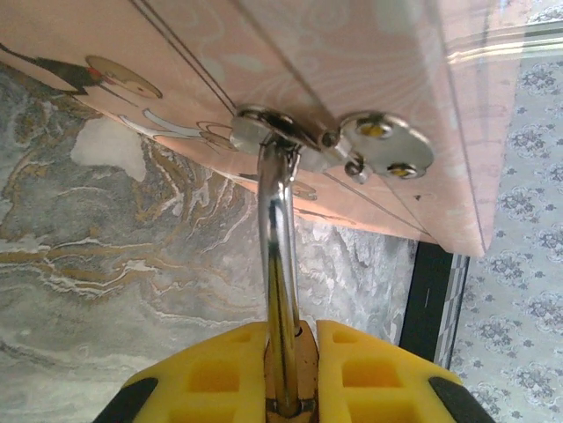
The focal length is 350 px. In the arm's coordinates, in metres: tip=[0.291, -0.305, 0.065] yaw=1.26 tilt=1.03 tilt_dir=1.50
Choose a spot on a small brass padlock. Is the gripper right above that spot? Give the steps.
Small brass padlock: at (303, 374)
Going straight down, the gripper lands at: (170, 296)
Error right in the image ≈ -0.017 m, after correcting for the viewing angle (in raw pixels, the point is right of the landing spot)
Error up in the image ≈ 0.007 m, after correcting for the viewing angle (in raw pixels, the point is below the landing spot)
Image right, in the arm's axes = (cos(yaw), sin(yaw)) = (cos(1.26), sin(1.26)) = (0.306, 0.952)
Image up, in the arm's axes = (-sin(yaw), cos(yaw)) = (-0.952, 0.306)
Move = error right × image right + error up × image up = -0.017 × (0.306, 0.952) + 0.007 × (-0.952, 0.306) = (-0.012, -0.014) m
Target = tip + move = (0.291, -0.305) + (-0.012, -0.014) = (0.279, -0.319) m
Distance to move = √((-0.012)² + (-0.014)²) = 0.018 m
Lined up (within 0.02 m)? 0.018 < 0.02, so yes
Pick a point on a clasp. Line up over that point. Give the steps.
Clasp: at (290, 132)
Going straight down, the gripper lands at: (170, 296)
Error right in the image ≈ -0.015 m, after correcting for the viewing angle (in raw pixels, the point is right of the landing spot)
Error up in the image ≈ 0.055 m
Image right, in the arm's axes = (cos(yaw), sin(yaw)) = (cos(1.26), sin(1.26)) = (0.306, 0.952)
Image up, in the arm's axes = (-sin(yaw), cos(yaw)) = (-0.952, 0.306)
Move = error right × image right + error up × image up = -0.015 × (0.306, 0.952) + 0.055 × (-0.952, 0.306) = (-0.057, 0.003) m
Target = tip + move = (0.291, -0.305) + (-0.057, 0.003) = (0.234, -0.302) m
Distance to move = √((-0.057)² + 0.003²) = 0.057 m
Lined up to begin with (within 0.02 m)? 0.057 ≥ 0.02, so no
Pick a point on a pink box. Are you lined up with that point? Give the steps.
Pink box: at (369, 62)
Going straight down, the gripper lands at: (170, 296)
Error right in the image ≈ -0.026 m, after correcting for the viewing angle (in raw pixels, the point is right of the landing spot)
Error up in the image ≈ 0.064 m
Image right, in the arm's axes = (cos(yaw), sin(yaw)) = (cos(1.26), sin(1.26)) = (0.306, 0.952)
Image up, in the arm's axes = (-sin(yaw), cos(yaw)) = (-0.952, 0.306)
Move = error right × image right + error up × image up = -0.026 × (0.306, 0.952) + 0.064 × (-0.952, 0.306) = (-0.069, -0.005) m
Target = tip + move = (0.291, -0.305) + (-0.069, -0.005) = (0.222, -0.310) m
Distance to move = √((-0.069)² + (-0.005)²) = 0.069 m
Lined up (within 0.02 m)? 0.069 ≥ 0.02, so no
